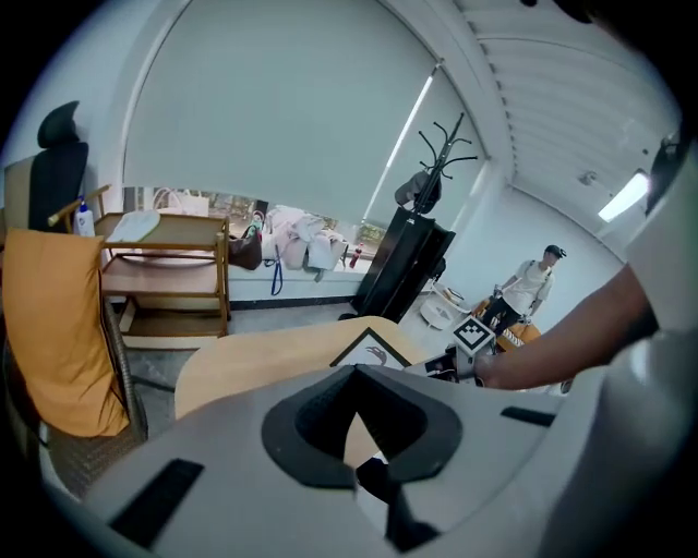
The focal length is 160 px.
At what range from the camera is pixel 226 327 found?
701 millimetres

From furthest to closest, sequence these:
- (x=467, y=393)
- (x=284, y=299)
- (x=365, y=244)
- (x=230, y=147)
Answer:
(x=365, y=244)
(x=284, y=299)
(x=230, y=147)
(x=467, y=393)

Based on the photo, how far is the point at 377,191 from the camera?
1299 millimetres

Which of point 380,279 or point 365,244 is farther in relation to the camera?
point 365,244

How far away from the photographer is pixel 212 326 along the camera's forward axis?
80.6cm

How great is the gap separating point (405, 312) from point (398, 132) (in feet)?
4.827

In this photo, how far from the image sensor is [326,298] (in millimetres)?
1455

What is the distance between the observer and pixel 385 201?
1403mm

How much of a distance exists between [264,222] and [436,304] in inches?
82.27

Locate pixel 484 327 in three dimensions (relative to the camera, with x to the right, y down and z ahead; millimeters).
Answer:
(245, 86, 252)

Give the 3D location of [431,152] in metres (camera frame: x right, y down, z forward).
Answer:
(0.773, -1.277, 1.281)

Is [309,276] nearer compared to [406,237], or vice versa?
[406,237]

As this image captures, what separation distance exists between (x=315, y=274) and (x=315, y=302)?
1.025 feet

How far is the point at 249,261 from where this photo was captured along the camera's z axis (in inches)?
33.74

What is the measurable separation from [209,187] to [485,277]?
374.4 centimetres

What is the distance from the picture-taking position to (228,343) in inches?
16.90

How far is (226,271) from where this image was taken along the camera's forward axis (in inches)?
29.80
